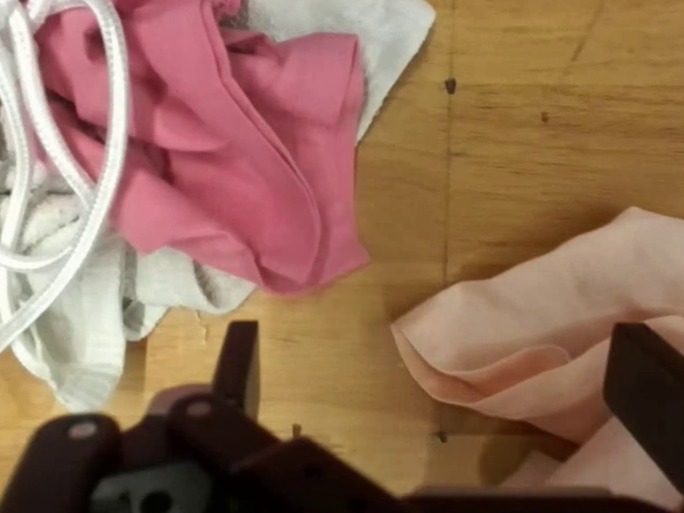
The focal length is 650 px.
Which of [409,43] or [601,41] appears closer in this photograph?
[409,43]

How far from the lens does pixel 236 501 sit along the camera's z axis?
0.10 meters

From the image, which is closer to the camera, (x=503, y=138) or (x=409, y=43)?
(x=409, y=43)

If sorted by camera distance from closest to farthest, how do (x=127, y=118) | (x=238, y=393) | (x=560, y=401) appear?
(x=238, y=393), (x=127, y=118), (x=560, y=401)

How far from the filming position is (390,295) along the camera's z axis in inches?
11.27

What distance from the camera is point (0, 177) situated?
0.24m

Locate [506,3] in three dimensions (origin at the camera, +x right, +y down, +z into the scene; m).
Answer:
(0.069, -0.106, 0.276)

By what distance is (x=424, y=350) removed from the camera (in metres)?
0.28

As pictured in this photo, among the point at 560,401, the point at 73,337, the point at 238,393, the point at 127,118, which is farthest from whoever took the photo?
the point at 560,401

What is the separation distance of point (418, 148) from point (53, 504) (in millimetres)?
220

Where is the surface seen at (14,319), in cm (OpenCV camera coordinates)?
(-11.7, 2.2, 22.7)

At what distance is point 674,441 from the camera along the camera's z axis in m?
0.14

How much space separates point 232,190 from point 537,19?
14.8 centimetres

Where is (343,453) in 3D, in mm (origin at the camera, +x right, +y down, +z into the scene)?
(1, 88, 292)

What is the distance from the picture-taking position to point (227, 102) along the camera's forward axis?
218 mm

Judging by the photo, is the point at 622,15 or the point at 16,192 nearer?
the point at 16,192

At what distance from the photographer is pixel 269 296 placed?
0.28 m

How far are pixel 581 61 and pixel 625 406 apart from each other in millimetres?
177

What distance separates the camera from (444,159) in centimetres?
28.2

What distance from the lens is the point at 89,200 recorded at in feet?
0.70

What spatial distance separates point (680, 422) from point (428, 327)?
5.95 inches

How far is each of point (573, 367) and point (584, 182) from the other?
8.0 centimetres

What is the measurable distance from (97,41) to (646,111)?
0.22m
